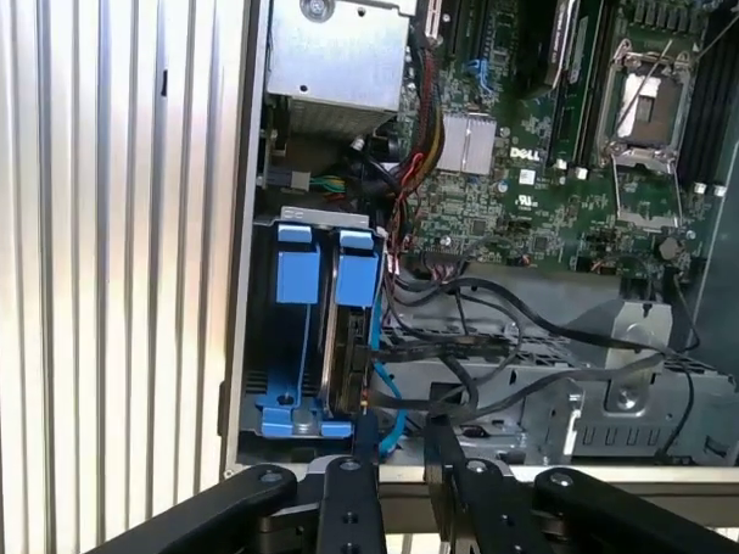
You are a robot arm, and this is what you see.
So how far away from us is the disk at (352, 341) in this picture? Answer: 10.2in
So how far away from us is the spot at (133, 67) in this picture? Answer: 14.1in
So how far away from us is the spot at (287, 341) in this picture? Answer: 15.1in
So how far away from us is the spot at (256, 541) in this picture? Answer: 3.5in
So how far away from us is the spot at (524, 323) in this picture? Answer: 16.9in
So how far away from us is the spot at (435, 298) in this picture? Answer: 16.3in
